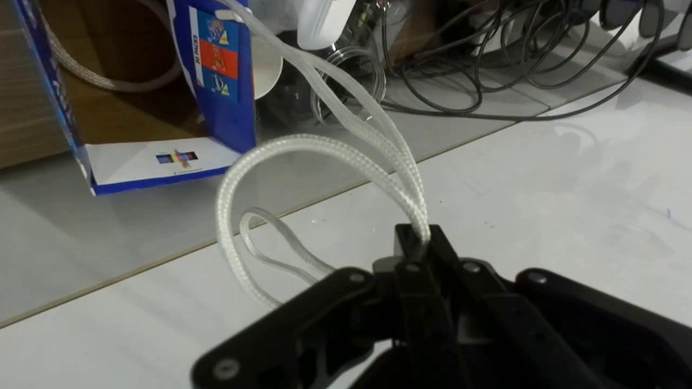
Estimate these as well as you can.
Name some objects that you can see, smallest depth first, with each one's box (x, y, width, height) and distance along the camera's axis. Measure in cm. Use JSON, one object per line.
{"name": "white plastic object", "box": [294, 0, 62, 50], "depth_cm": 37.5}
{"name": "blue cardboard box", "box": [14, 0, 241, 195], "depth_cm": 48.3}
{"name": "white paper cup", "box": [251, 37, 32, 63], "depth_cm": 52.1}
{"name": "black cable", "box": [469, 9, 97, 64], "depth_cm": 86.2}

